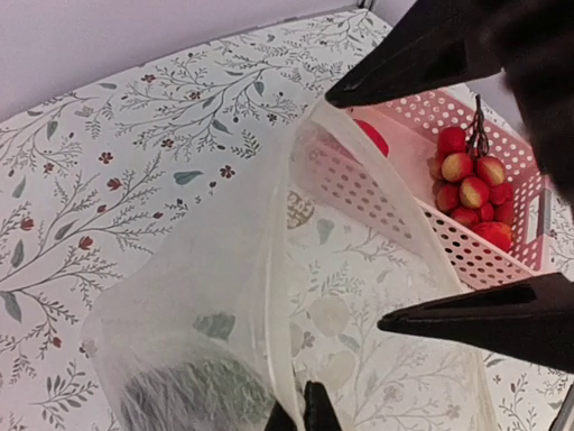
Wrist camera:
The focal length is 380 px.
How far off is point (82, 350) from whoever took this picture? About 29.2 cm
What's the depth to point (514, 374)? About 35.3 cm
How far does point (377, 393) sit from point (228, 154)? About 30.1 cm
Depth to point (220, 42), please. About 55.1 cm
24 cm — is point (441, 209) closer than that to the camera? Nope
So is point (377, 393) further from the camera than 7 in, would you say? Yep
